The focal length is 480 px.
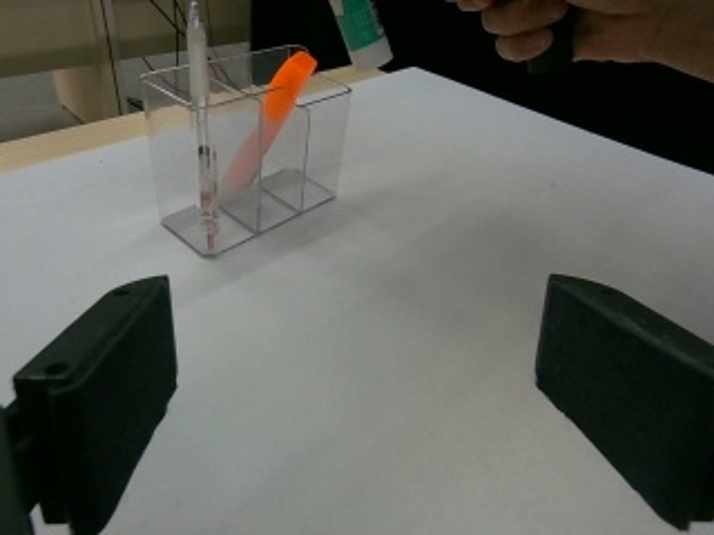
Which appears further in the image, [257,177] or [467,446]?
[257,177]

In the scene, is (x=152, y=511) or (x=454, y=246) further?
(x=454, y=246)

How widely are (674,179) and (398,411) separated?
16.36 inches

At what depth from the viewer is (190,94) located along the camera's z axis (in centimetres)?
28.3

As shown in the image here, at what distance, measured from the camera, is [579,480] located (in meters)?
0.22

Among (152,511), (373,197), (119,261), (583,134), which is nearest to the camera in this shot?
(152,511)

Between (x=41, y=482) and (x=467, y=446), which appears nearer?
(x=41, y=482)

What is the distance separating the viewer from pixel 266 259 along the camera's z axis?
312mm

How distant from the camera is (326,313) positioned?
28.1cm

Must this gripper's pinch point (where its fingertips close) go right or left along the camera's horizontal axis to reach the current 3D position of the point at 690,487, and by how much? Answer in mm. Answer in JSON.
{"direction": "right", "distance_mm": 45}

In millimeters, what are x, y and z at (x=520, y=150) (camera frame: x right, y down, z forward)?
(164, -118, 502)

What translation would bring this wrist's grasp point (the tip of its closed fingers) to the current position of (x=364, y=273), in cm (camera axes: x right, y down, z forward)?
(0.3, -0.3, 20.3)

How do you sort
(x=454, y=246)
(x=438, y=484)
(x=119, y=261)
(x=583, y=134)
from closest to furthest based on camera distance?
(x=438, y=484), (x=119, y=261), (x=454, y=246), (x=583, y=134)

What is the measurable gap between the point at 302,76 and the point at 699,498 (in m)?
0.27

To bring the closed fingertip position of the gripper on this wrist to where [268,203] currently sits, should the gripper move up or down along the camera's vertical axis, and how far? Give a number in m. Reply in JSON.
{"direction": "up", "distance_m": 0.049}

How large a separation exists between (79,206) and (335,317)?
204mm

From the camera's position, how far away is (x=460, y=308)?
302 mm

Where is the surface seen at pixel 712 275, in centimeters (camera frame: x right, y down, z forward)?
(25.7, 0.6, 37.0)

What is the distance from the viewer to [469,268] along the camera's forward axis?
0.34m

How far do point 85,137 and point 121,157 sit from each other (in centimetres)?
10.0

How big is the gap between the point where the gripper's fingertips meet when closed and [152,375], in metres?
0.05

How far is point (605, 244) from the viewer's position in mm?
384

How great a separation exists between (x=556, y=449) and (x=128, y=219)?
0.29m

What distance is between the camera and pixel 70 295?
0.859ft

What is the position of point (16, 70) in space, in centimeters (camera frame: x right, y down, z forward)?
(-100.5, -58.5, 133.7)

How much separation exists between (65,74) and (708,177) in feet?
6.68

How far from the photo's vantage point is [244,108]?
0.26 m
